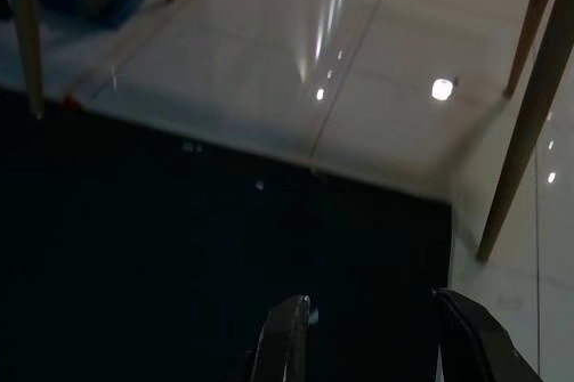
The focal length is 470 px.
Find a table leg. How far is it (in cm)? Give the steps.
Location: (536, 100)
Endpoints: (520, 110), (545, 120)
Size in the image = sqrt((545 - 520)^2 + (120 - 110)^2) = 27 px
Real size: about 4.5 cm
Distance = focal length * real size / size in the image = 470 * 4.5 / 27 = 78.3 cm
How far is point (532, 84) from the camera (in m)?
0.760
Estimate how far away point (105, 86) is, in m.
1.191
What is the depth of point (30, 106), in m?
1.120
